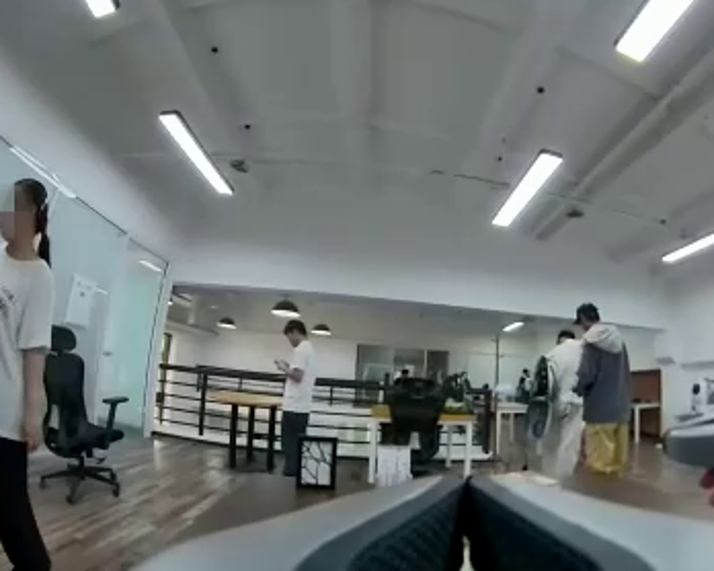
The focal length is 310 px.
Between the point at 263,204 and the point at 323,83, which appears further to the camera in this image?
the point at 263,204

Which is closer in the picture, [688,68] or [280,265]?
[688,68]

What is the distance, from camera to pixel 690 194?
88.00 inches

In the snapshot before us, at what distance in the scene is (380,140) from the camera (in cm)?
344.3

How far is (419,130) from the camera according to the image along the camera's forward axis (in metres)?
3.172

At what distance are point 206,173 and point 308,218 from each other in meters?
1.640

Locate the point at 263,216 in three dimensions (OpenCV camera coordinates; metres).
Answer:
(-1.312, -0.954, 4.474)

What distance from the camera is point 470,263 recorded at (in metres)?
4.037

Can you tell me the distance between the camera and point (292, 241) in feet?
14.167

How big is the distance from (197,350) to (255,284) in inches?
100.47

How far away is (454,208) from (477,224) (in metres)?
0.404

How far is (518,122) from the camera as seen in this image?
2628 millimetres

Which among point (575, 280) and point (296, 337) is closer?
point (296, 337)

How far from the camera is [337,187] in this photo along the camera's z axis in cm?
438.9

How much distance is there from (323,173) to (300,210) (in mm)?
624

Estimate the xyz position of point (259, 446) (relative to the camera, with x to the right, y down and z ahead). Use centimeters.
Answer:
(-134.0, 200.0, 378.0)

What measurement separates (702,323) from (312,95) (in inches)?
241.66

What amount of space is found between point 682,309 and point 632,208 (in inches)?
91.22

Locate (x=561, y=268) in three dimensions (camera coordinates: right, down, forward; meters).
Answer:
(2.966, -0.329, 3.917)

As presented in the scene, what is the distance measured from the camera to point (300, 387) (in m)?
2.722

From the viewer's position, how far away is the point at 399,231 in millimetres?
4255
